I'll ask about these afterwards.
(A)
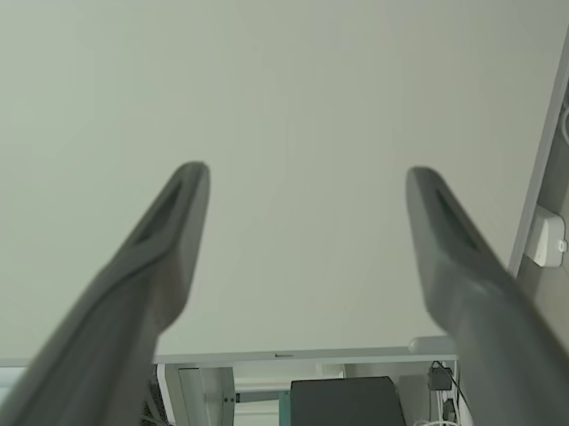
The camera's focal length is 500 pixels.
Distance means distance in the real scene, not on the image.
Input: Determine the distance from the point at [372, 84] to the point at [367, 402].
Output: 184.9 centimetres
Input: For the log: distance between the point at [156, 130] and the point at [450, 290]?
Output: 69.4 centimetres
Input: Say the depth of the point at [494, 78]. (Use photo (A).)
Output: 69.4 centimetres
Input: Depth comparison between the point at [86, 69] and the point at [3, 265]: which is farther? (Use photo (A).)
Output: the point at [3, 265]
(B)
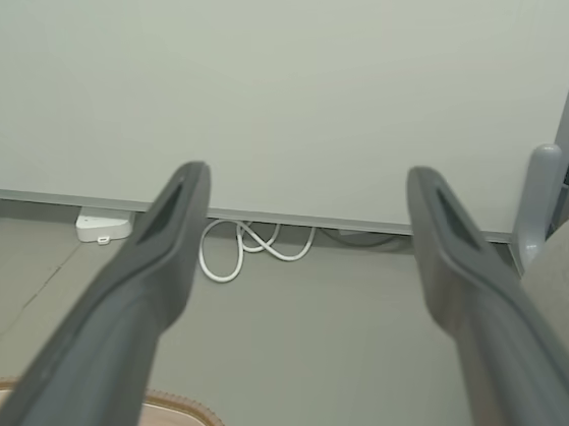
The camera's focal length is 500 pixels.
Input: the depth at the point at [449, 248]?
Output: 8.1 centimetres
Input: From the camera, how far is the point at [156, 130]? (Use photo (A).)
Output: 72.9 centimetres
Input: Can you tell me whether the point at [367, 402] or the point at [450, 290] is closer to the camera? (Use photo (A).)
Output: the point at [450, 290]
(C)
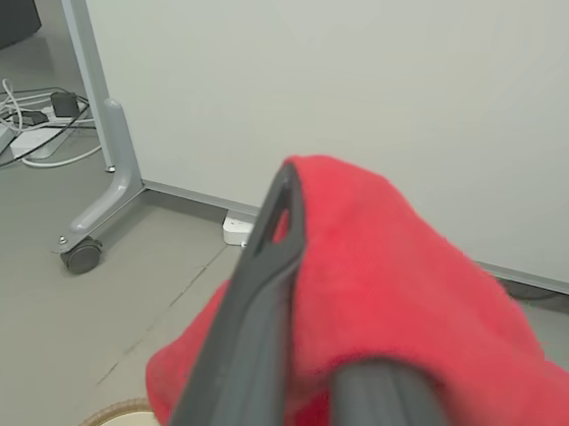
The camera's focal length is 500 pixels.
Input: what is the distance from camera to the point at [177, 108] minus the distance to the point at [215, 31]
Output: 12.3 centimetres
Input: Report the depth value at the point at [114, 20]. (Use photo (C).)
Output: 75.4 centimetres
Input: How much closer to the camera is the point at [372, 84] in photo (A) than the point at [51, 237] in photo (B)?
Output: 22.2 centimetres
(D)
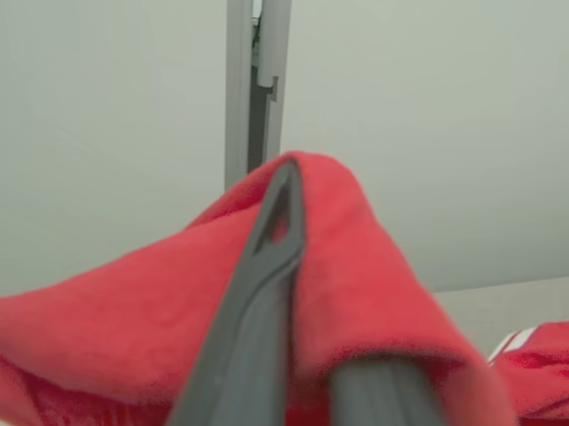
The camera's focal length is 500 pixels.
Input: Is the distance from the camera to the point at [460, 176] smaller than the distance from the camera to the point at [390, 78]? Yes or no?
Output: no
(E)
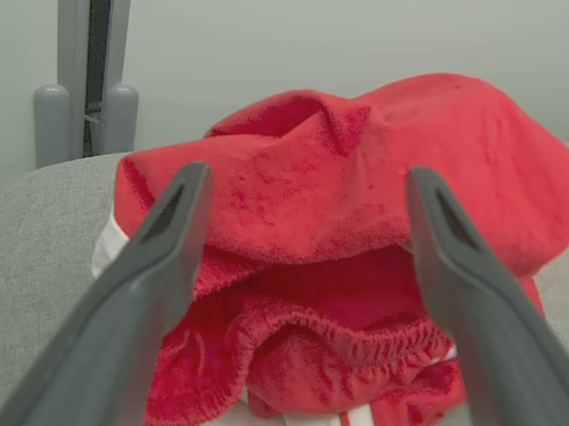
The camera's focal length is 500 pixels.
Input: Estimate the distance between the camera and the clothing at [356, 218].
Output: 15.3 centimetres
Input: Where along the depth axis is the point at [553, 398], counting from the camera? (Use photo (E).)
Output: 6.3 centimetres
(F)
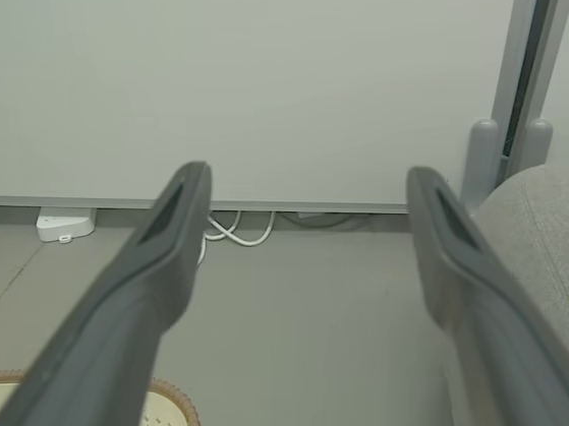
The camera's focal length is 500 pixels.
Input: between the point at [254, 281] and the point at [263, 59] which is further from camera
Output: the point at [254, 281]
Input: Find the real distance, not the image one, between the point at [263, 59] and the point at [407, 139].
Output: 25.0 centimetres
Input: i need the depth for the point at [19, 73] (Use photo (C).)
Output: 166.9 centimetres
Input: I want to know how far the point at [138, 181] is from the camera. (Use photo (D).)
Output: 64.4 centimetres
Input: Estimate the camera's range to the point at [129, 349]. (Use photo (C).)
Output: 75.2 centimetres
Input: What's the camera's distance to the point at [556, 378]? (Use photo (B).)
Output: 6.2 centimetres
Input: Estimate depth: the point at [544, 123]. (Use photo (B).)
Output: 65.0 centimetres
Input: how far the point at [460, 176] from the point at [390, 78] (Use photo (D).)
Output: 21.3 centimetres
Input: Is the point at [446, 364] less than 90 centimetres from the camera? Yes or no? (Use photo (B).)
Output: yes
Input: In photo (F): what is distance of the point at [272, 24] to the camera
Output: 65.3 centimetres
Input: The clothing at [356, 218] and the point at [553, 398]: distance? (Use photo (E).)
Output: 9.4 centimetres
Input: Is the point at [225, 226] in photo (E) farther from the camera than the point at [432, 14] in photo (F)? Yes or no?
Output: no
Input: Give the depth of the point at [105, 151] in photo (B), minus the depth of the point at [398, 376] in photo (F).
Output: 13.7 centimetres
